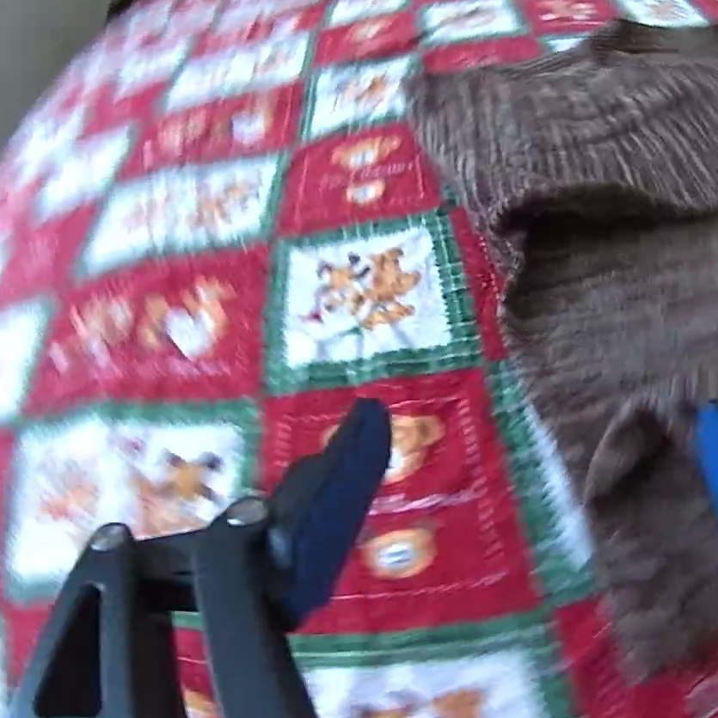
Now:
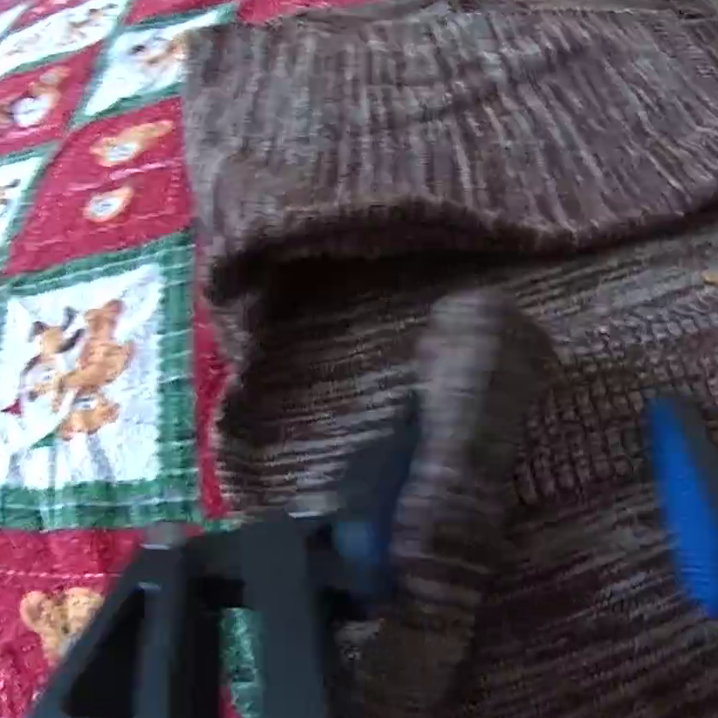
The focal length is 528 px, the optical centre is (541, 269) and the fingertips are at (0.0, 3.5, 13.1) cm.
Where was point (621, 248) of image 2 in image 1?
out of view
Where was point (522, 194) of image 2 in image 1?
[663, 185]
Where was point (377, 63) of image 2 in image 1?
[554, 104]
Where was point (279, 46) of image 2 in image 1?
[481, 90]
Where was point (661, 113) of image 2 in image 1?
out of view
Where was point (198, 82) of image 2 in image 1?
[421, 113]
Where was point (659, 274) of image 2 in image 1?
out of view
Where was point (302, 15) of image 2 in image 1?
[486, 67]
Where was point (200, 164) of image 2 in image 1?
[452, 165]
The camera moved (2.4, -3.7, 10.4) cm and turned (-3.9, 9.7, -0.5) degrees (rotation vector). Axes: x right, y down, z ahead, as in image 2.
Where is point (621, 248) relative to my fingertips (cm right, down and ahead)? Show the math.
Same point in image 1: out of view, so can't triangulate
Depth by eye ≈ 16.5 cm
Right of the camera = (x − centre x) × depth / focal length = (621 − 541) × 16.5 / 528 = 2.5 cm
Down from the camera = (y − centre y) × depth / focal length = (248 − 269) × 16.5 / 528 = -0.7 cm
From the fingertips = (right, down, depth) − fingertips = (2.5, -0.7, 16.5) − (0.0, 3.5, 13.1) = (2.5, -4.2, 3.4) cm
If I closed now, would that point be between the fingertips? no
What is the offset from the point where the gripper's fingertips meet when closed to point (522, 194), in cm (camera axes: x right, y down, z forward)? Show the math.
Same point in image 1: (663, 185)
Lens distortion: too large to triangulate
Depth by eye ≈ 17.0 cm
Right of the camera = (x − centre x) × depth / focal length = (522 − 541) × 17.0 / 528 = -0.6 cm
Down from the camera = (y − centre y) × depth / focal length = (194 − 269) × 17.0 / 528 = -2.4 cm
From the fingertips = (right, down, depth) − fingertips = (-0.6, -2.4, 17.0) − (0.0, 3.5, 13.1) = (-0.6, -5.9, 3.9) cm
If I closed now, would that point be between the fingertips? no
